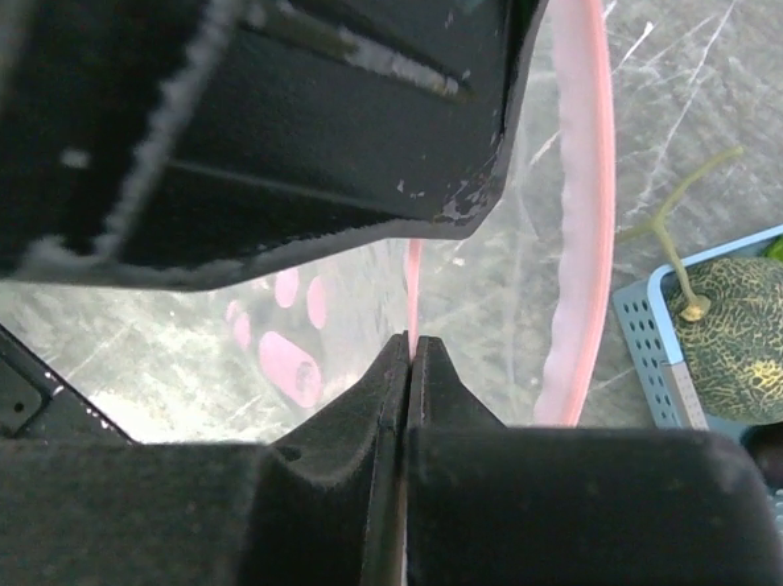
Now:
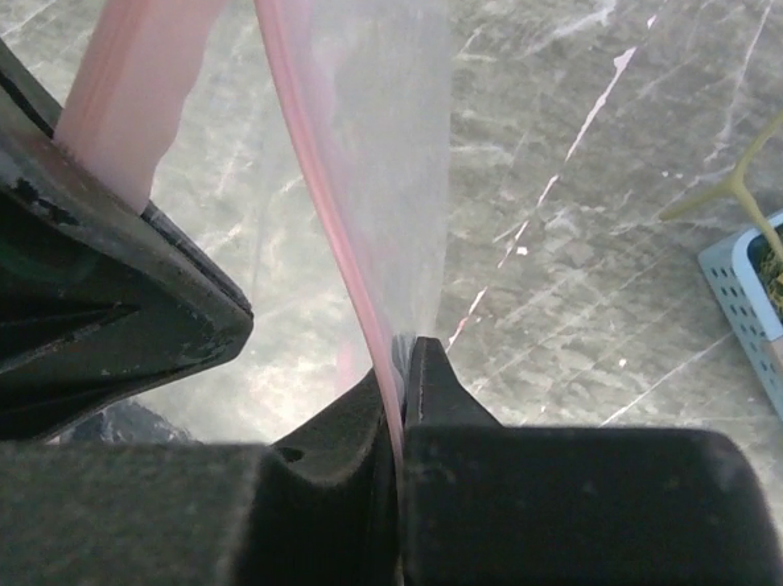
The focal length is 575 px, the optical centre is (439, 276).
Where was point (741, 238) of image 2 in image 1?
[656, 271]
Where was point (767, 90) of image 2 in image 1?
[682, 166]
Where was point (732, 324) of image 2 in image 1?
[634, 359]
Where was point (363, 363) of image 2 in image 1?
[287, 343]
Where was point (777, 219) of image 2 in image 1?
[687, 260]
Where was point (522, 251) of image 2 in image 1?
[458, 262]
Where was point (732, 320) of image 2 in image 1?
[635, 355]
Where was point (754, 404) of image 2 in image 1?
hidden
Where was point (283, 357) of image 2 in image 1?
[204, 324]
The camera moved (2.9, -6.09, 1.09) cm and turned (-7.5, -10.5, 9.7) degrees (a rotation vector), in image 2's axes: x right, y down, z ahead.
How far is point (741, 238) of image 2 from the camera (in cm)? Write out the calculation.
Same point in image 1: (656, 271)
Lens distortion: small
Corrected for the turn = (656, 271) rotated by (7.5, 10.5, -9.7) degrees = (780, 141)
Disparity in y = 141 - 238 = -97 px
Pixels from centre = 141 - 276 = -135 px
Depth = (focal length * move down - pixels from centre * move ahead) / disparity = (575 * (-6.09) - (-135) * 1.09) / (-97) = (-3501.75 - (-147.15)) / (-97) = -3354.6 / (-97) = 34.6 cm
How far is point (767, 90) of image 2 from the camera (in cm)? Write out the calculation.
Same point in image 1: (682, 166)
Lens distortion: small
Corrected for the turn = (682, 166) rotated by (7.5, 10.5, -9.7) degrees = (798, 14)
Disparity in y = 14 - 90 = -76 px
Pixels from centre = 14 - 276 = -262 px
Depth = (focal length * move down - pixels from centre * move ahead) / disparity = (575 * (-6.09) - (-262) * 1.09) / (-76) = (-3501.75 - (-285.58)) / (-76) = -3216.17 / (-76) = 42.3 cm
